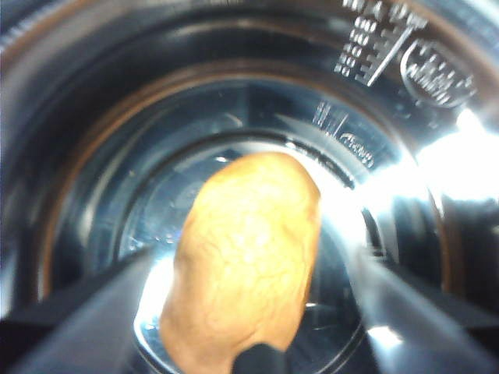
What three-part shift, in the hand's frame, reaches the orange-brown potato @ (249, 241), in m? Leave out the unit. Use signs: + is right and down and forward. [-0.002, -0.019, -0.023]
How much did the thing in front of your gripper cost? Can't tell from the photo.
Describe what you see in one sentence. I'm looking down into a shiny metal pot with markings on its inner wall, and a lumpy orange-brown object that looks like a potato is in front of my gripper.
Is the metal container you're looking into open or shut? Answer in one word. Open
